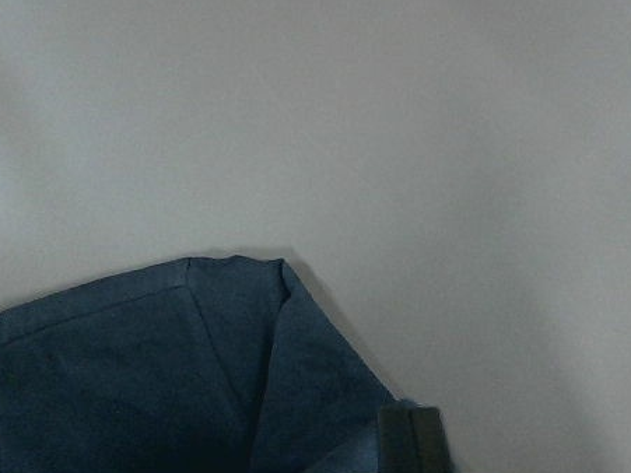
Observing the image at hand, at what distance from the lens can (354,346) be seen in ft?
1.080

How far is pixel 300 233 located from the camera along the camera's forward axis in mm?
340

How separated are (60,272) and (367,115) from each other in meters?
0.185

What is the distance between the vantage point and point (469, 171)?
1.073ft

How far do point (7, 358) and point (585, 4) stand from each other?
35.0 cm

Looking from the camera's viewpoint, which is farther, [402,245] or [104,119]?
[104,119]

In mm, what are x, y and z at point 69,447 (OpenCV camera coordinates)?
(-118, 101, 325)

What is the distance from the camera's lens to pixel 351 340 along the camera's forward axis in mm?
329

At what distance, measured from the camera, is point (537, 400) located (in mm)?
306

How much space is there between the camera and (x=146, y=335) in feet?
1.099

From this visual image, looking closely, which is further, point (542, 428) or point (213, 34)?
point (213, 34)

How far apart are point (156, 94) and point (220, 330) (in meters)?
0.139

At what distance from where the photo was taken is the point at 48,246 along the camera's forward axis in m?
0.363

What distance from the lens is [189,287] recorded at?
13.22 inches

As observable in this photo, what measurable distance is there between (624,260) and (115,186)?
268mm

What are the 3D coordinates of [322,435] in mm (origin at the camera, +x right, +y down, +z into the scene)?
(3, 90, 297)

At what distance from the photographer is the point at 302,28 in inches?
14.06

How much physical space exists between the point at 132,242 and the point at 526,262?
0.677 feet

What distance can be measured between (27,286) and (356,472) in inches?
8.75

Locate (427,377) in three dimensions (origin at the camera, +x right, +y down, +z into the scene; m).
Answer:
(0.056, 0.070, 0.320)

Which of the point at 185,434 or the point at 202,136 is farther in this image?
the point at 202,136
